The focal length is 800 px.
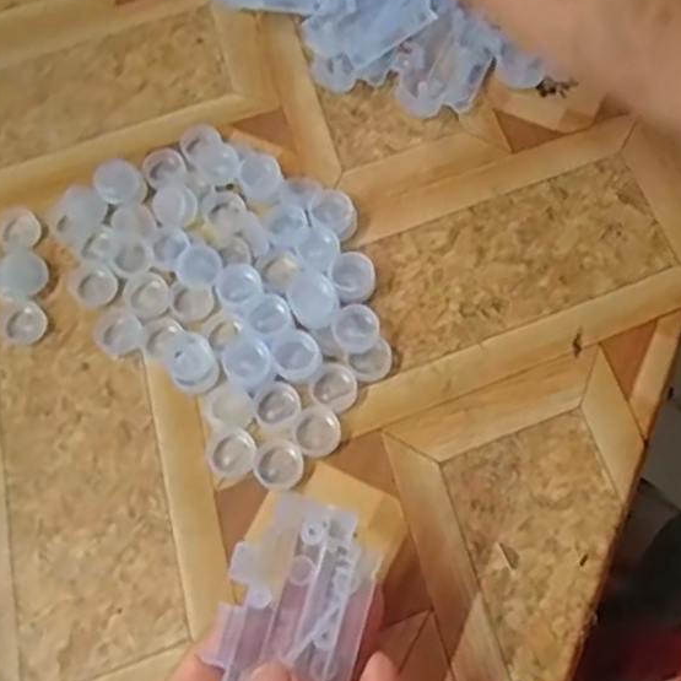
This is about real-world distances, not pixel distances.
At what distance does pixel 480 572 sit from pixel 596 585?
4.4cm

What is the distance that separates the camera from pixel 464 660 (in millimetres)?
297

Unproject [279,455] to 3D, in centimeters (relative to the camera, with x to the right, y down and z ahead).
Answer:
(-2.6, 4.9, 34.0)

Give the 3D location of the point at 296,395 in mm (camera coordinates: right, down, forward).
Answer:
(-19, 24, 342)

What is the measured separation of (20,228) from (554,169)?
10.28 inches

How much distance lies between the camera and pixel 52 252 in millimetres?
384

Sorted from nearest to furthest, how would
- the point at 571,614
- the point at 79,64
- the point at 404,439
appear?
1. the point at 571,614
2. the point at 404,439
3. the point at 79,64

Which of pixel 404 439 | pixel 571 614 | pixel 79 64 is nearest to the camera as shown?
pixel 571 614

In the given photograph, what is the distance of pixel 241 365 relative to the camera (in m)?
0.345

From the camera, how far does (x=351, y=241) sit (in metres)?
0.376

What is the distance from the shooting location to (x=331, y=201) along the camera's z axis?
14.70 inches

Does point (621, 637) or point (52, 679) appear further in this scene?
point (621, 637)

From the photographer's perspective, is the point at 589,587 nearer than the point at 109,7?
Yes

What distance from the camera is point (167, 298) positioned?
14.65 inches

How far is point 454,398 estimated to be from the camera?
0.339 metres

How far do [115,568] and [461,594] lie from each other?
0.450 feet

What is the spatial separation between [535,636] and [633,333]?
0.136 meters

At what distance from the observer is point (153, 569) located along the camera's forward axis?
1.054 feet

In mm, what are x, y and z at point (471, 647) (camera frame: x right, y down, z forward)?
(49, 115, 299)

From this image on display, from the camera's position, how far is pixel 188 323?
364mm

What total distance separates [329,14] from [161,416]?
22.3cm

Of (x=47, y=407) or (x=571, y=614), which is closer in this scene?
(x=571, y=614)

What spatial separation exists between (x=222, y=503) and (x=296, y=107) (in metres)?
0.208
